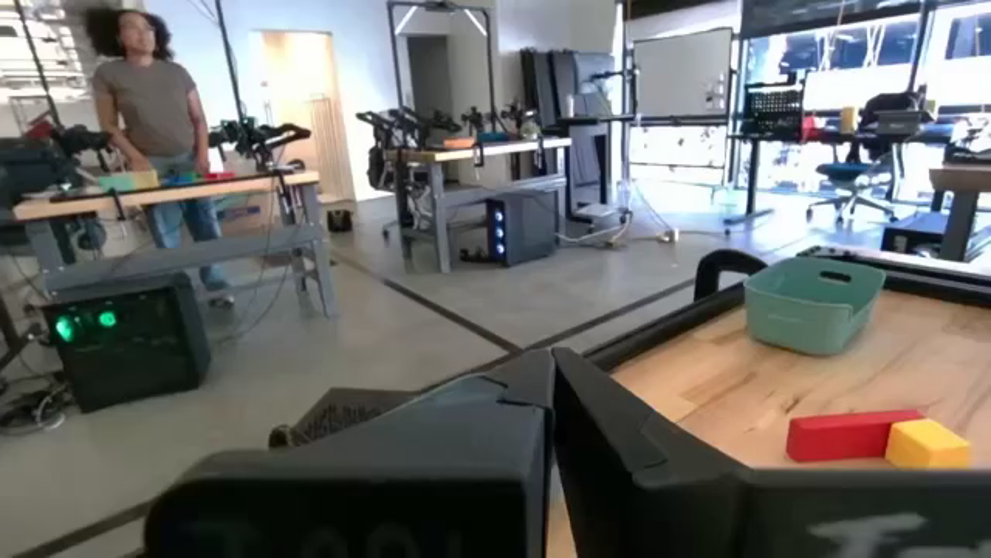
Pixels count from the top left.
in the cam frame, jaws up or down toward the red bar at (827, 436)
down
You're trying to reach the yellow block at (926, 447). Move left or right?
right
How far ahead of the fingertips is the yellow block at (926, 447), measured along the gripper's pointing direction in centimetres? Digits only.
17
How far do the fingertips need to slide left or right to match up with the red bar at (827, 436) in centimetres?
right 22
